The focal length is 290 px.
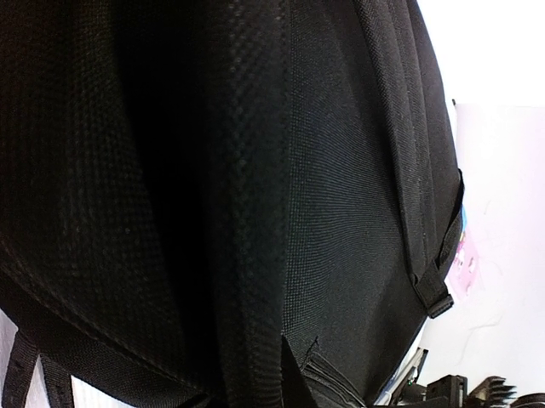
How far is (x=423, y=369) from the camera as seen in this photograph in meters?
0.68

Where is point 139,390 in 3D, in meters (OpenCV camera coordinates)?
(-0.043, 0.065, 0.077)

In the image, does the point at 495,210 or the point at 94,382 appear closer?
the point at 94,382

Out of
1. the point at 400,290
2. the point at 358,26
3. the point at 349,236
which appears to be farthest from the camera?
the point at 400,290

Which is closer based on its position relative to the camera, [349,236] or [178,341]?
[178,341]

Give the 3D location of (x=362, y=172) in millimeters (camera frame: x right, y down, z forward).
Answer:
(47, -13, 134)

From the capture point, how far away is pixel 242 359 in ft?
0.20

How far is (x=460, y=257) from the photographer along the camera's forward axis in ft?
1.11

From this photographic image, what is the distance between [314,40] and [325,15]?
1.2 centimetres

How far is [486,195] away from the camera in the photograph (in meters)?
0.64

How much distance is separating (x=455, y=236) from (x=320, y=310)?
0.729ft

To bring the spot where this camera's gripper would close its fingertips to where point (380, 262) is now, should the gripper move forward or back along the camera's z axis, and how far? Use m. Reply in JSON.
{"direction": "forward", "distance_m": 0.073}

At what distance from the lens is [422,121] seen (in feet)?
0.52

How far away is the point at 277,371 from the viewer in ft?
0.21

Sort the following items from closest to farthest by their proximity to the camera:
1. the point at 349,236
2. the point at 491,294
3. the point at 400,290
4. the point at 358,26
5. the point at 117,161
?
the point at 117,161 → the point at 358,26 → the point at 349,236 → the point at 400,290 → the point at 491,294

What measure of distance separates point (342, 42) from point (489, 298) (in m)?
0.83

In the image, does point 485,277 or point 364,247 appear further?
point 485,277

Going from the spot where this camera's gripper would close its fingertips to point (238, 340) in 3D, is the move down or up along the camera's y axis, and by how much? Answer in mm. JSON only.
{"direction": "up", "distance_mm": 20}

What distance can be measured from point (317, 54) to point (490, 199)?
2.652 feet

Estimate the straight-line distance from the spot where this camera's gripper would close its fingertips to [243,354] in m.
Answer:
0.04

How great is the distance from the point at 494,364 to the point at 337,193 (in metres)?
0.88

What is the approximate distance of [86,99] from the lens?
4.8 cm

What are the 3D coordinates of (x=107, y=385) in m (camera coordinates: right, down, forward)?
(-0.051, 0.060, 0.070)

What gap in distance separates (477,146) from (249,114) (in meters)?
0.88

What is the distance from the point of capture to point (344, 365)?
161 millimetres

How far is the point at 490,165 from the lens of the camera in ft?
2.10

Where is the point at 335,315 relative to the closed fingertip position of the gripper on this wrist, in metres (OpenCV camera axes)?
(0.036, 0.009, 0.045)
